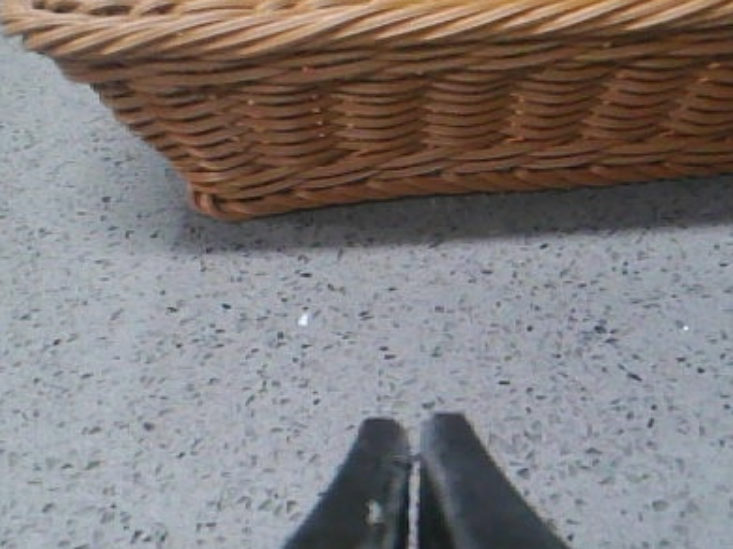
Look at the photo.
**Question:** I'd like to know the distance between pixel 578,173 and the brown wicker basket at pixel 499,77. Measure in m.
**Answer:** 0.049

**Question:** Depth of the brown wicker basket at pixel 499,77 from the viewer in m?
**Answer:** 0.211

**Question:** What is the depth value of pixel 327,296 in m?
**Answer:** 0.227

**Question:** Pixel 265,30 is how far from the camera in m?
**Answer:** 0.194

